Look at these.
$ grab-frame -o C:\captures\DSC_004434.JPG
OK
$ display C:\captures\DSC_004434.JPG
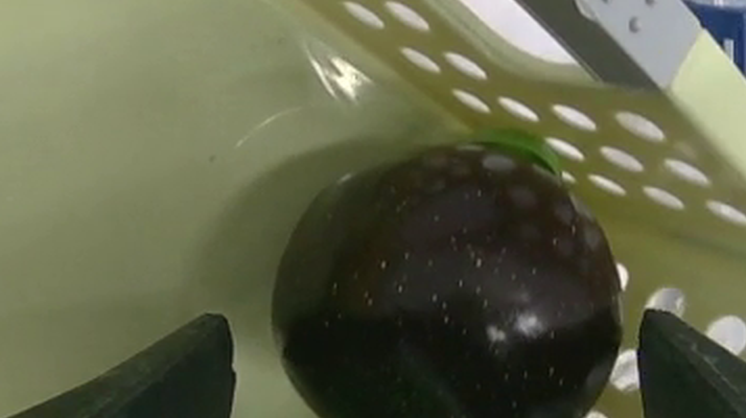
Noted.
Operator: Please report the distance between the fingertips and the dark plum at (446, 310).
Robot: 1.6 cm.
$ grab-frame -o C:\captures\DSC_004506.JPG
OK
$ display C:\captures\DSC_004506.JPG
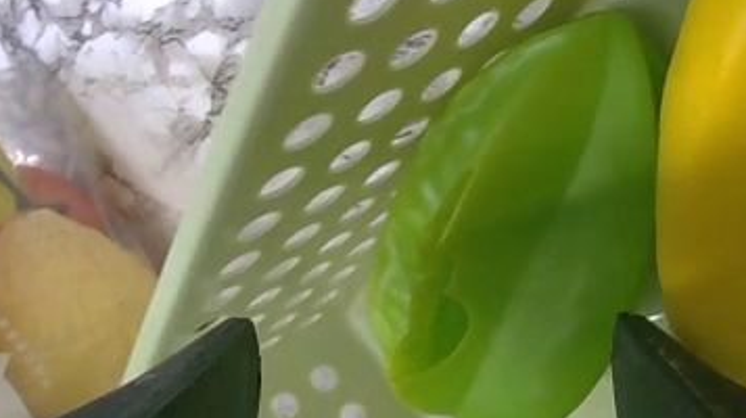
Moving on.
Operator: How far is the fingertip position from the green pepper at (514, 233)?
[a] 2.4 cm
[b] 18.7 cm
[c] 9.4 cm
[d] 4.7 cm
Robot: a
